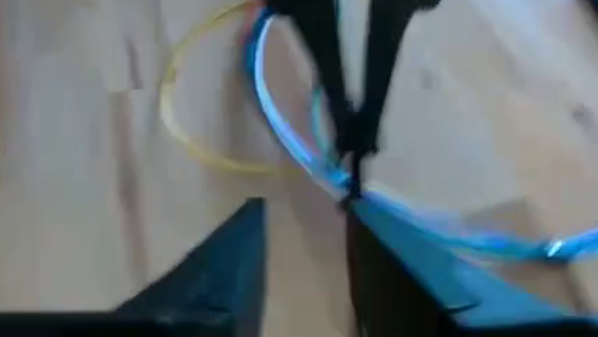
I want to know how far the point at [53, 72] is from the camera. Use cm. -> The point at [53, 72] has a depth from the camera of 26.6 cm.
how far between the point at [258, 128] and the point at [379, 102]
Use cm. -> The distance from the point at [258, 128] to the point at [379, 102] is 11.9 cm.
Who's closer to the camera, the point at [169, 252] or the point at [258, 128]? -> Looking at the point at [169, 252] and the point at [258, 128], the camera sits closer to the point at [169, 252].
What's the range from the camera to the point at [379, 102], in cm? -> The depth of the point at [379, 102] is 16.0 cm.
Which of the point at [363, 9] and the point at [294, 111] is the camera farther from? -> Of the point at [363, 9] and the point at [294, 111], the one with the larger depth is the point at [363, 9].
